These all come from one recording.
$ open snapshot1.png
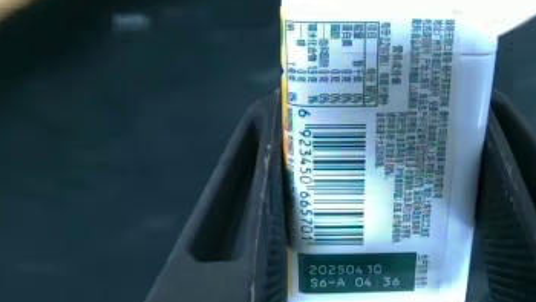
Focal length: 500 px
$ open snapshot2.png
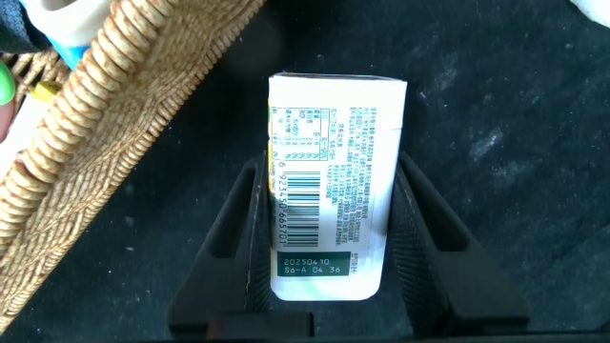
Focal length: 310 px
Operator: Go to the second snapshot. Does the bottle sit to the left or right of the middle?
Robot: left
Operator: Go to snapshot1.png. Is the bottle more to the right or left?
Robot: right
